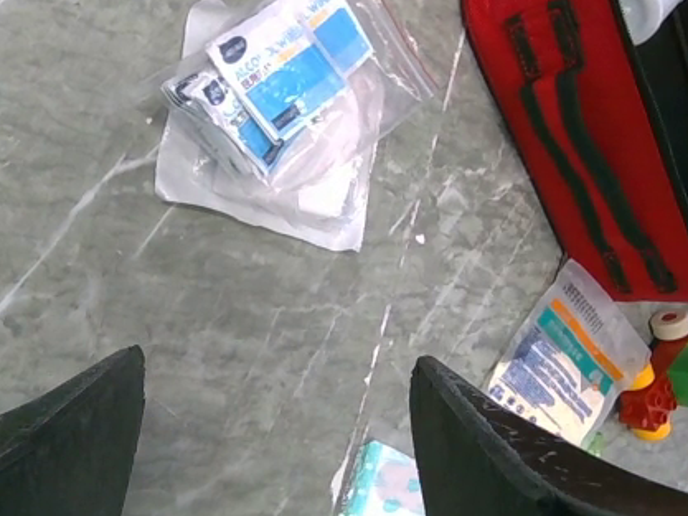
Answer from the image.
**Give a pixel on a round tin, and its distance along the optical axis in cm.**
not found

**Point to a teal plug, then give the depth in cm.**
can't see any teal plug

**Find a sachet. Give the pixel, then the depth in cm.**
(x=574, y=355), 42 cm

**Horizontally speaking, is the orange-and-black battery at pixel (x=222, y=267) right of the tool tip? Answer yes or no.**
orange-and-black battery not visible

